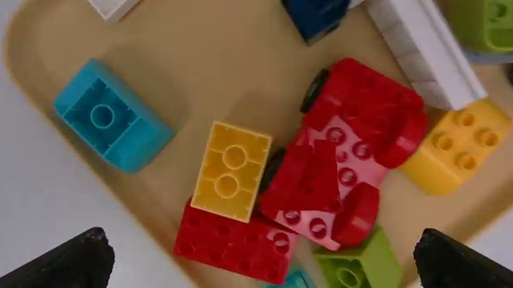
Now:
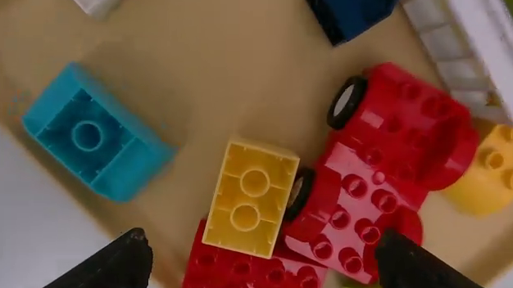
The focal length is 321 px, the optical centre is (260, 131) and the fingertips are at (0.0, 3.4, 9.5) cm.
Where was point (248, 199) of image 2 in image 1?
[229, 171]
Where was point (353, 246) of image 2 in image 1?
[321, 217]
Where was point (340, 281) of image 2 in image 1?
[312, 249]
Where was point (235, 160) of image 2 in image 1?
[219, 138]
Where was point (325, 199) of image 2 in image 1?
[294, 173]
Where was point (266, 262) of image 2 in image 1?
[245, 225]
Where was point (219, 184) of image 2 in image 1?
[205, 158]
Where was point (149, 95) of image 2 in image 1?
[154, 85]
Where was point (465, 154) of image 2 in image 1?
[414, 133]
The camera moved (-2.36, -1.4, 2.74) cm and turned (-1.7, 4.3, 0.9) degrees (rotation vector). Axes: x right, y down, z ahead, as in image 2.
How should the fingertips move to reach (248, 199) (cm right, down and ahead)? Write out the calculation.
Match in image 1: (229, 171)
Lens distortion: small
Corrected for the turn = (229, 171) rotated by (1.7, -4.3, -0.9) degrees = (205, 162)
Shift in x = 205 − 248 = -43 px
Pixels from centre = 205 − 260 = -55 px
Depth = (focal length × move right − pixels from centre × move ahead) ÷ shift = (321 × (-2.36) − (-55) × 2.74) ÷ (-43) = (-757.56 − (-150.7)) ÷ (-43) = -606.86 ÷ (-43) = 14.1 cm
Right of the camera = (x − centre x) × depth ÷ focal length = (248 − 260) × 14.1 ÷ 321 = -0.5 cm
Down from the camera = (y − centre y) × depth ÷ focal length = (199 − 131) × 14.1 ÷ 321 = 3.0 cm
Offset = (right, down, depth) − fingertips = (-0.5, 3.0, 14.1) − (0.0, 3.4, 9.5) = (-0.5, -0.4, 4.6) cm
Between the fingers? no
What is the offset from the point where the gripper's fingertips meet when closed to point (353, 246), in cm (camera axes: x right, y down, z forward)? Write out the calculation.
Match in image 1: (321, 217)
Lens distortion: small
Corrected for the turn = (321, 217) rotated by (1.7, -4.3, -0.9) degrees = (297, 205)
Shift in x = 297 − 353 = -56 px
Pixels from centre = 297 − 260 = 37 px
Depth = (focal length × move right − pixels from centre × move ahead) ÷ shift = (321 × (-2.36) − 37 × 2.74) ÷ (-56) = (-757.56 − 101.38) ÷ (-56) = -858.94 ÷ (-56) = 15.3 cm
Right of the camera = (x − centre x) × depth ÷ focal length = (353 − 260) × 15.3 ÷ 321 = 4.4 cm
Down from the camera = (y − centre y) × depth ÷ focal length = (246 − 131) × 15.3 ÷ 321 = 5.5 cm
Offset = (right, down, depth) − fingertips = (4.4, 5.5, 15.3) − (0.0, 3.4, 9.5) = (4.4, 2.1, 5.8) cm
Between the fingers? no
